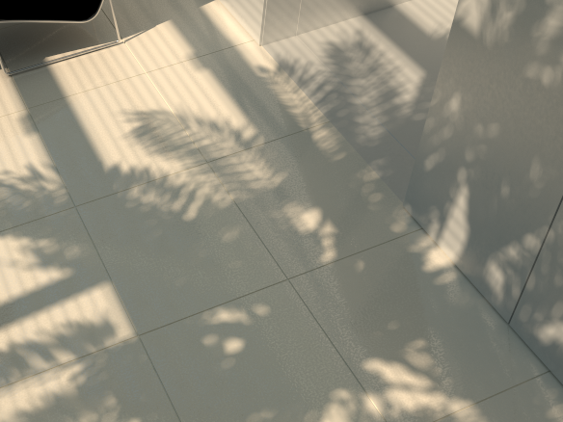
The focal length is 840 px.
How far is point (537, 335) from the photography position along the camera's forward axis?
3832mm

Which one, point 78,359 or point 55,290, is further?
point 55,290

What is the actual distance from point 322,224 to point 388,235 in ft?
1.22

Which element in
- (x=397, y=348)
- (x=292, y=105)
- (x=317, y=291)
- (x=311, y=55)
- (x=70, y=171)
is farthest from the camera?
(x=311, y=55)

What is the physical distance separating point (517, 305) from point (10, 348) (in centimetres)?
248

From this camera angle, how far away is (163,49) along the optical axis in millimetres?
6222

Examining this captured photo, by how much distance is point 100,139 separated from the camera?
5.45 m

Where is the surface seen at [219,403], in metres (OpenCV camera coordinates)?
(-0.29, 0.87, 3.78)

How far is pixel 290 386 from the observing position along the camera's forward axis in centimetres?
382

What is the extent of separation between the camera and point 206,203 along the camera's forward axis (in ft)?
16.0

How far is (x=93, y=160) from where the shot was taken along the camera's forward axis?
5288 mm

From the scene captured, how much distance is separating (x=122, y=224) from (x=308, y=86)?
1.66 meters

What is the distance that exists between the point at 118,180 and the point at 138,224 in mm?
434

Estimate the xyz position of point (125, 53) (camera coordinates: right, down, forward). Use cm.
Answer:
(-108, -107, 622)

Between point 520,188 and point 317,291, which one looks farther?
point 317,291

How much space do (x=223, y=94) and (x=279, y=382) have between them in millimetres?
2453

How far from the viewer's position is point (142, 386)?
153 inches

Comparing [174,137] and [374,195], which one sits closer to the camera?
[374,195]

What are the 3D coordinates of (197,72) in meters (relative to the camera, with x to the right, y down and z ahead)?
(-0.56, -0.90, 5.96)

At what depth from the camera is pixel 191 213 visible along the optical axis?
190 inches

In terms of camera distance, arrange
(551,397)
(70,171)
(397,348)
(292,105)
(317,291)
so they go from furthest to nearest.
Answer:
(292,105) → (70,171) → (317,291) → (397,348) → (551,397)

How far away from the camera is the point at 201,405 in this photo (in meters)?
3.78

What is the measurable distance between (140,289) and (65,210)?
85 cm
